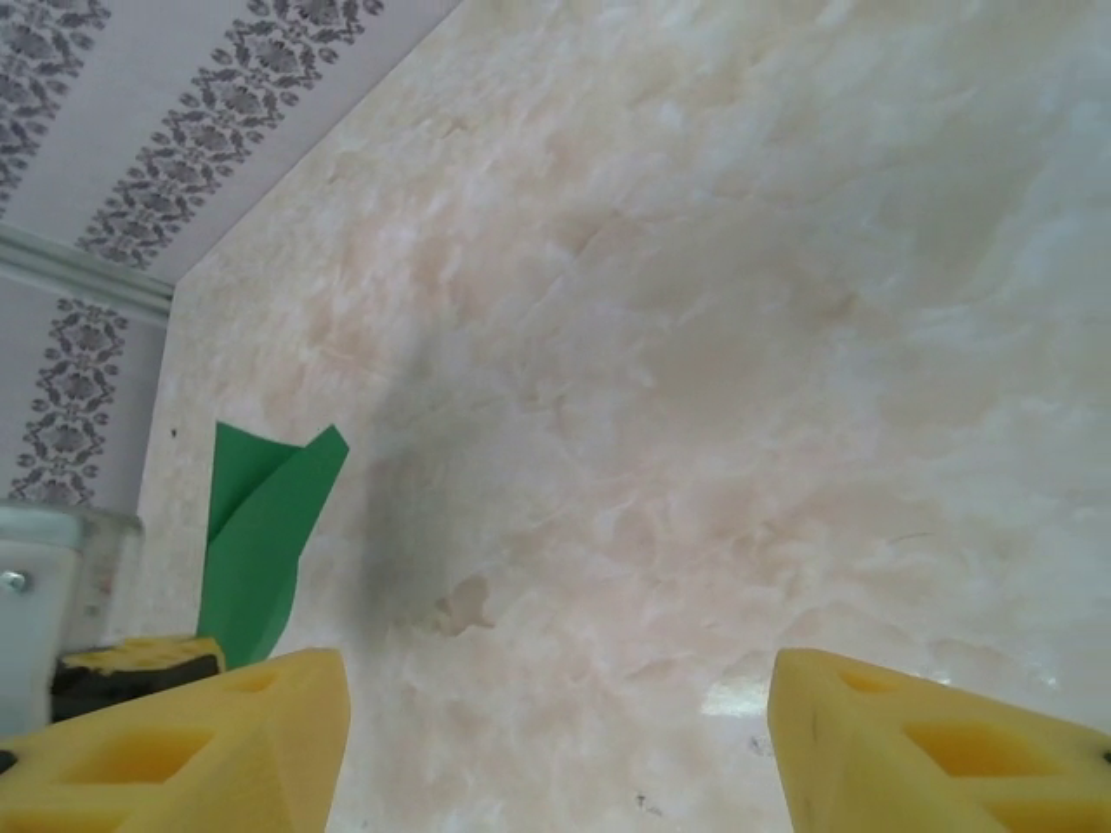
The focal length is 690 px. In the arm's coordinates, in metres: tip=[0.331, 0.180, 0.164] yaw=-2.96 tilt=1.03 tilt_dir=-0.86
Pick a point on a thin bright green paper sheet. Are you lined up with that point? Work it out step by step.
Thin bright green paper sheet: at (271, 486)
Spot straight below the gripper: (897, 686)
Gap right in the picture ≈ -0.215 m
Gap up in the picture ≈ 0.084 m
Picture right, in the arm's axes = (cos(yaw), sin(yaw)) = (cos(-2.96), sin(-2.96)) = (-0.984, -0.181)
Picture up, in the arm's axes = (-sin(yaw), cos(yaw)) = (0.181, -0.984)
Move = gap right * picture right + gap up * picture up = -0.215 * (-0.984, -0.181) + 0.084 * (0.181, -0.984) = (0.227, -0.044) m
Goal = tip + move = (0.331, 0.180) + (0.227, -0.044) = (0.558, 0.136) m
Length of the move = sqrt(0.227^2 + (-0.044)^2) = 0.231 m
Lined up (within 0.02 m)? 0.231 >= 0.02, so no
